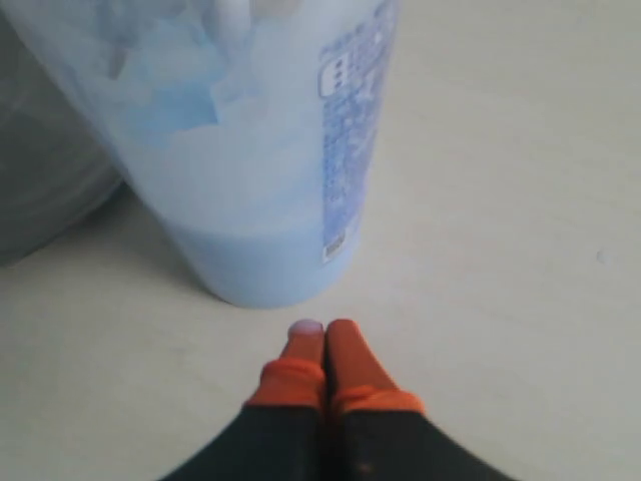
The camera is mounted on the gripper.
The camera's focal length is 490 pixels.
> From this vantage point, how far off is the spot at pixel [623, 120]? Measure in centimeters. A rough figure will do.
27 centimeters
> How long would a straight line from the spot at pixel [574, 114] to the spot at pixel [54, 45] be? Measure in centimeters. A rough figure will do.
27 centimeters
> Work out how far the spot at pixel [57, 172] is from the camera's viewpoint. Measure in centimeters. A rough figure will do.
27 centimeters
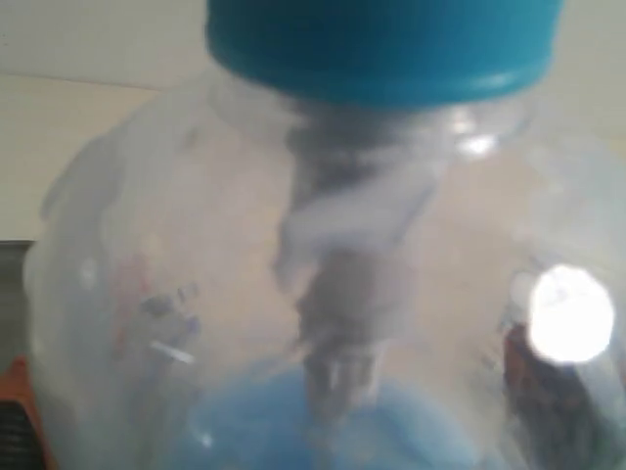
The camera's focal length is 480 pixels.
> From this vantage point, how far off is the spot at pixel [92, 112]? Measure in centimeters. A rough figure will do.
50 centimeters
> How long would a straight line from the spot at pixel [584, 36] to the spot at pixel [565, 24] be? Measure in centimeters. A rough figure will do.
2 centimeters
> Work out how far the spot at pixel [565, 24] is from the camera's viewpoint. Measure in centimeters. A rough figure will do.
43 centimeters
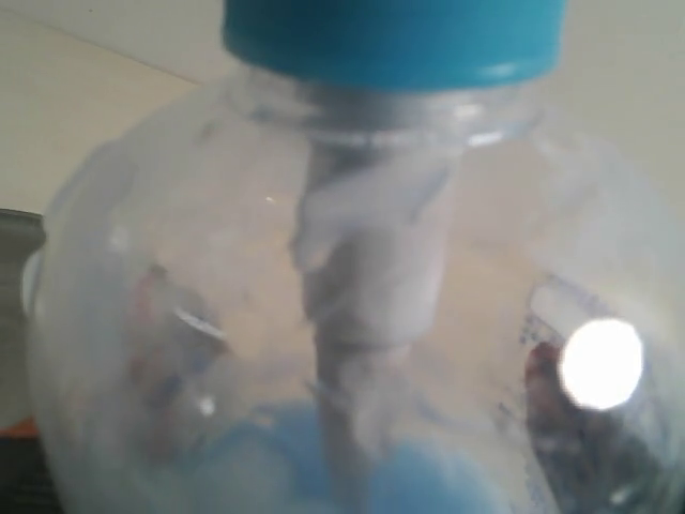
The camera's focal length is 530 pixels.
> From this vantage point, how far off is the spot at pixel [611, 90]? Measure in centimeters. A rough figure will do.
44 centimeters
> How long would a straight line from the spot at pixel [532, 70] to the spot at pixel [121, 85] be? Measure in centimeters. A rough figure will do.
38 centimeters
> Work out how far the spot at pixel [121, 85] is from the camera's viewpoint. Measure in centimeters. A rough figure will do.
52 centimeters
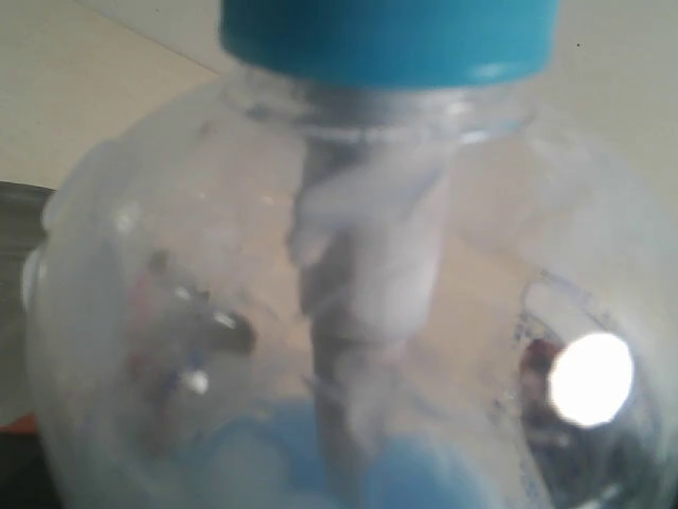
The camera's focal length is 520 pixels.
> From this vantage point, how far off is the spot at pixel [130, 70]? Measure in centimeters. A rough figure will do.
52 centimeters
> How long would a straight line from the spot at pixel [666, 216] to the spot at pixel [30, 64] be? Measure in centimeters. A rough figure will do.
57 centimeters
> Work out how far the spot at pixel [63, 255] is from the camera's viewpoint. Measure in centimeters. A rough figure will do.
30 centimeters
